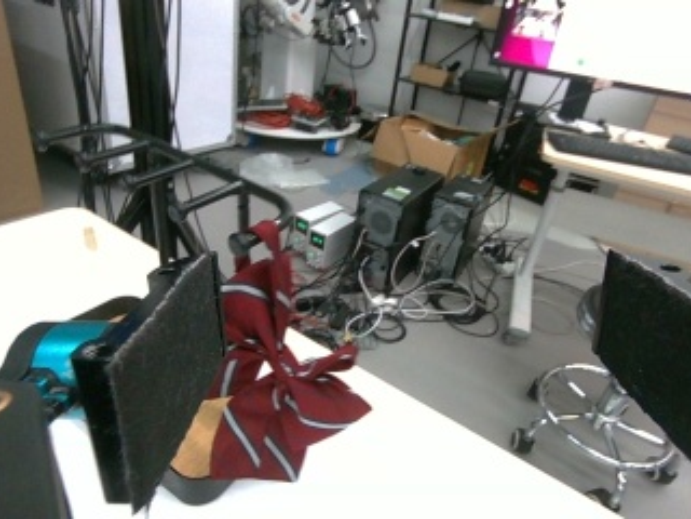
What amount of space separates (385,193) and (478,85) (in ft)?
5.333

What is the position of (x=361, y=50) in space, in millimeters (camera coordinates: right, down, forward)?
(119, -1481, 3321)

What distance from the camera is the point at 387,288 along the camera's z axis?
1.689m

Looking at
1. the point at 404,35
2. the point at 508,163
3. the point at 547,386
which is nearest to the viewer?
the point at 547,386

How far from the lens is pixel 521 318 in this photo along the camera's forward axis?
1553 mm

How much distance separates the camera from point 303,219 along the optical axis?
5.847ft

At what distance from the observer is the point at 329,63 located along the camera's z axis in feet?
11.363

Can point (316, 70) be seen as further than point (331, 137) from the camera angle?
Yes

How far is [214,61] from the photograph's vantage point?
222.7cm

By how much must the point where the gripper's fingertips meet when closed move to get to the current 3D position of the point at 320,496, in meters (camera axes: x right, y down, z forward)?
(-0.029, 0.157, 0.212)

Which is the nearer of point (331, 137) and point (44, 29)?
point (44, 29)

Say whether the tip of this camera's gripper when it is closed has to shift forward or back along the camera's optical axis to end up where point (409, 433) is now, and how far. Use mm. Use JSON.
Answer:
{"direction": "forward", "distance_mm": 267}

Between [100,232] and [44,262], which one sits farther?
[100,232]

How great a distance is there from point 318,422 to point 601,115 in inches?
105.09

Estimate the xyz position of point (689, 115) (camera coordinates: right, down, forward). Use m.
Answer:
(1.501, -0.626, 1.980)

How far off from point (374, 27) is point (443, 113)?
30.01 inches

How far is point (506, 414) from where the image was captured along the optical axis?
1.277 m

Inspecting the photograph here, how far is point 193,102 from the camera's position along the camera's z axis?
2.243 meters

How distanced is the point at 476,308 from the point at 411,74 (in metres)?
1.972

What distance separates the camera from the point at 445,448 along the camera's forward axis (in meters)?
0.373

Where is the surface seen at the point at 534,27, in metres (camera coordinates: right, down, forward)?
(0.580, -0.712, 1.412)

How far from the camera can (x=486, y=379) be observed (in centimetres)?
138.3

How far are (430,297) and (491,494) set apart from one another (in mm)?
1395

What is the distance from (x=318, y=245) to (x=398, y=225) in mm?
335

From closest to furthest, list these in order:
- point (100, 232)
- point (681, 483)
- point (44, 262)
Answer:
point (44, 262) < point (100, 232) < point (681, 483)

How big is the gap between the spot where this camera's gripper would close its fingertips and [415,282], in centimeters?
168.7

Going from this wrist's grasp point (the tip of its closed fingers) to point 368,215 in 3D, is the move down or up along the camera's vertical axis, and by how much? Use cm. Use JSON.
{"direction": "up", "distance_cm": 15.8}
